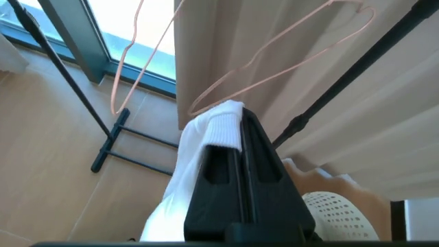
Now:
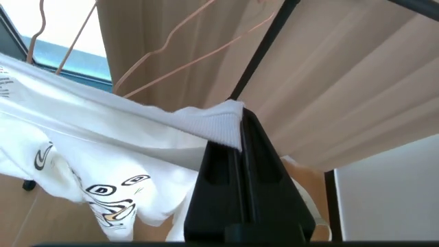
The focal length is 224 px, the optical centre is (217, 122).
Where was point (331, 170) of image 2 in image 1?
[400, 201]
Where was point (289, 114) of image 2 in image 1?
[359, 134]
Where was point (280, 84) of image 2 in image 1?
[355, 101]
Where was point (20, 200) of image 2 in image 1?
[87, 181]
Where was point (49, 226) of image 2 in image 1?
[108, 207]
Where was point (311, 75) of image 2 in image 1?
[397, 95]
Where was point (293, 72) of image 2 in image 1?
[376, 89]
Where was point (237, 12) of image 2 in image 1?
[320, 21]
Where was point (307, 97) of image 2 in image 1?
[388, 118]
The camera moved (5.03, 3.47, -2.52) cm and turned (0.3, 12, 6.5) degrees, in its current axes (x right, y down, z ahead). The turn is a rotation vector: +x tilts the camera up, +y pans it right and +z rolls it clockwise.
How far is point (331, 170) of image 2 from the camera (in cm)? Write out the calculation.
Match in image 1: (400, 201)
Lens distortion: small
With the camera's turn undone = (400, 201) rotated by (-0.3, -12, -6.5) degrees = (339, 176)
Parallax in x = 339 - 331 = 8 px, too small to triangulate
Depth by eye ≈ 156.5 cm
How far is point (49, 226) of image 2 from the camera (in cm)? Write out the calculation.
Match in image 1: (108, 207)
Lens distortion: small
With the camera's turn undone = (108, 207) rotated by (-0.3, -12, -6.5) degrees = (55, 236)
Parallax in y = 236 - 226 = 10 px
Pixels from centre = 236 - 122 = 114 px
Depth = (focal length * move down - pixels from centre * move ahead) / parallax = (224 * 3.47 - 114 * (-2.52)) / 10 = (777.28 - (-287.28)) / 10 = 1064.56 / 10 = 106.5 cm
